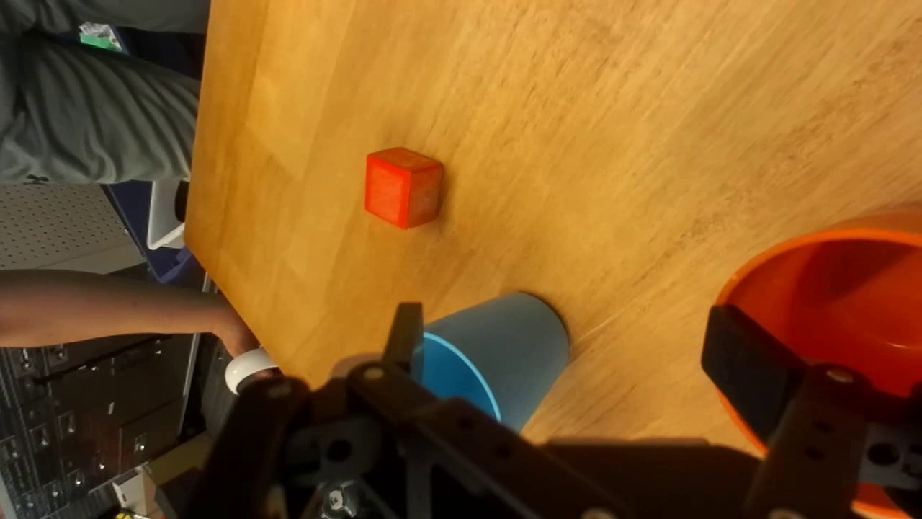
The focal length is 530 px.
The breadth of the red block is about 1.8 inches.
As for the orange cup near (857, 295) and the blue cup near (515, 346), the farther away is the blue cup.
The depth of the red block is 11.8 inches.
